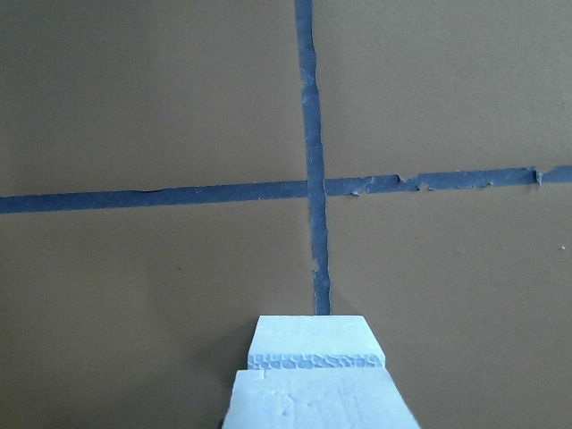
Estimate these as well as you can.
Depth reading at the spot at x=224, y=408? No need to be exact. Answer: 24 centimetres
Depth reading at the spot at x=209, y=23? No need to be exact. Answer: 24 centimetres
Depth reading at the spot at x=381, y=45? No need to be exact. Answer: 24 centimetres
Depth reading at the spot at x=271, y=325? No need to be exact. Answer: 22 centimetres
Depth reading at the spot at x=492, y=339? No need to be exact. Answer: 24 centimetres
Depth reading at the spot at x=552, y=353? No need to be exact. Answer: 24 centimetres
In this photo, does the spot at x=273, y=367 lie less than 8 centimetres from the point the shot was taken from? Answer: Nope
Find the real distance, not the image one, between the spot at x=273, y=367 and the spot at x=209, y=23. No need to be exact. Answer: 19 centimetres
